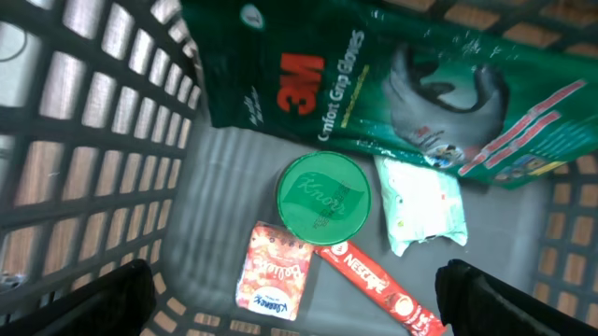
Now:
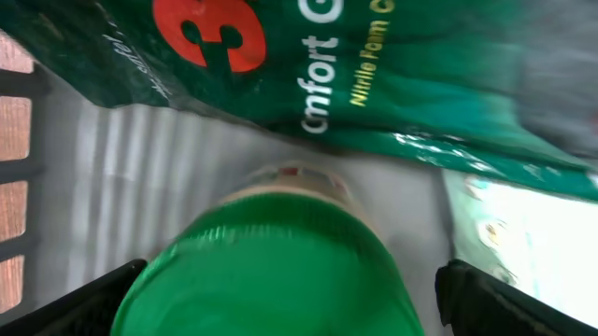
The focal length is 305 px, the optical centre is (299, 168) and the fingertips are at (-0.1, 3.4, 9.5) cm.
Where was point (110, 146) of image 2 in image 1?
[215, 148]
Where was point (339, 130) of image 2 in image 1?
[333, 139]
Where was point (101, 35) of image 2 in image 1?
[243, 95]
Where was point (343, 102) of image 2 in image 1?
[337, 126]
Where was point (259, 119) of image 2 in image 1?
[301, 133]
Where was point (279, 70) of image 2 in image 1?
[315, 114]
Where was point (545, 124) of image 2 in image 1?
[403, 134]
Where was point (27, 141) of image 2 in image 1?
[185, 141]
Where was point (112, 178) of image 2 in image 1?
[214, 164]
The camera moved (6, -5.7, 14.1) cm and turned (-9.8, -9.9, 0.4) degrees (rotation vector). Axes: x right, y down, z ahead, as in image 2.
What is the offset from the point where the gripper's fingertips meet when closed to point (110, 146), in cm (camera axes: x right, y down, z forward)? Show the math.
Match in image 1: (215, 148)
Lens distortion: small
Without the rotation = (215, 148) rotated by (9.8, 9.9, -0.4) degrees = (268, 96)
Shift in x = 268 - 110 = 158 px
Pixels from centre = 268 - 299 = -31 px
Depth = (focal length · move right - pixels from centre · move ahead) / shift = (305 · 6 - (-31) · 14.1) / 158 = (1830 - (-437.1)) / 158 = 2267.1 / 158 = 14.3 cm
Right of the camera = (x - centre x) · depth / focal length = (110 - 299) · 14.3 / 305 = -8.9 cm
Down from the camera = (y - centre y) · depth / focal length = (146 - 168) · 14.3 / 305 = -1.0 cm
Offset = (right, down, depth) - fingertips = (-8.9, -1.0, 14.3) - (-0.1, 3.4, 9.5) = (-8.8, -4.4, 4.8) cm
If I closed now, would that point be between the fingertips? no
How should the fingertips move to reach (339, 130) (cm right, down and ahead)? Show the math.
Match in image 1: (333, 139)
Lens distortion: small
Without the rotation = (333, 139) rotated by (9.8, 9.9, -0.4) degrees = (390, 82)
Shift in x = 390 - 339 = 51 px
Pixels from centre = 390 - 299 = 91 px
Depth = (focal length · move right - pixels from centre · move ahead) / shift = (305 · 6 - 91 · 14.1) / 51 = (1830 - 1283.1) / 51 = 546.9 / 51 = 10.7 cm
Right of the camera = (x - centre x) · depth / focal length = (339 - 299) · 10.7 / 305 = 1.4 cm
Down from the camera = (y - centre y) · depth / focal length = (130 - 168) · 10.7 / 305 = -1.3 cm
Offset = (right, down, depth) - fingertips = (1.4, -1.3, 10.7) - (-0.1, 3.4, 9.5) = (1.5, -4.7, 1.2) cm
If I closed now, would that point be between the fingertips? no
